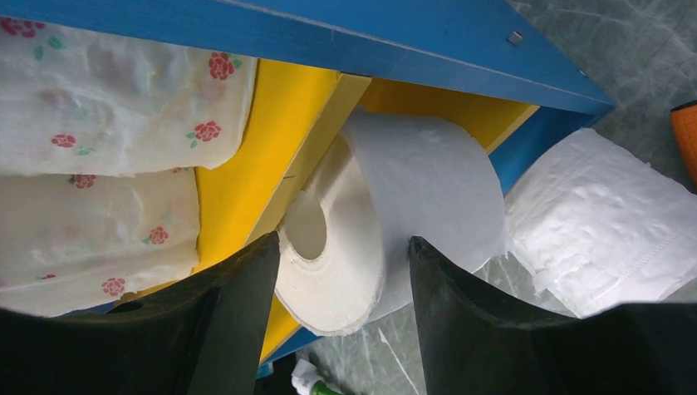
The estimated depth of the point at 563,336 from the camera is 4.1 centimeters.
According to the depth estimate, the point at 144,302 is 8.0 centimeters from the camera.
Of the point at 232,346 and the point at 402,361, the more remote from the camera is the point at 402,361.
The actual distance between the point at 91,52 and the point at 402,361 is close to 48.0 centimeters.
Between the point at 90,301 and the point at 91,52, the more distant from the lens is the point at 90,301.
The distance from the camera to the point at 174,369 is 6.7 centimeters.
